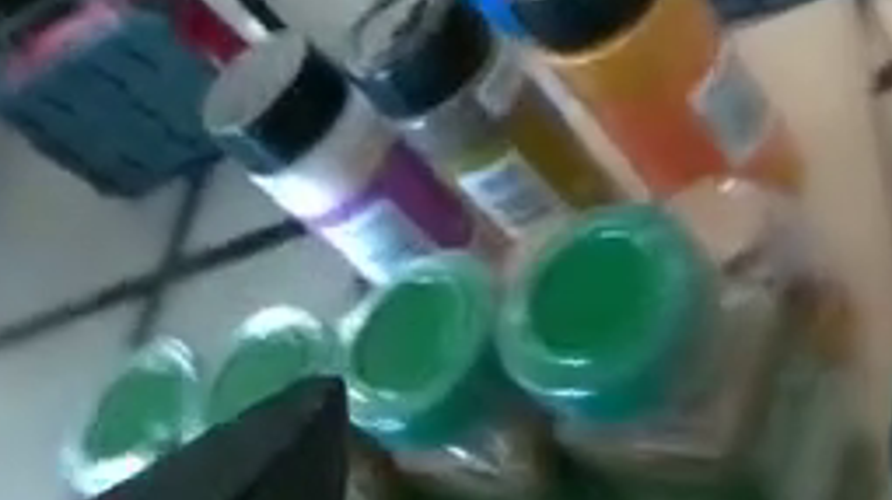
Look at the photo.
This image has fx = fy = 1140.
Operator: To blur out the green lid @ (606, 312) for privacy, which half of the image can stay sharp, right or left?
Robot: Left
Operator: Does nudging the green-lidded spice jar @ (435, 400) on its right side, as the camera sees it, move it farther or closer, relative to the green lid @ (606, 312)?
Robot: Farther
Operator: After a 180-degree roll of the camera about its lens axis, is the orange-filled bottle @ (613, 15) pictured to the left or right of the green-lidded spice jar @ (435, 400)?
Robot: Left
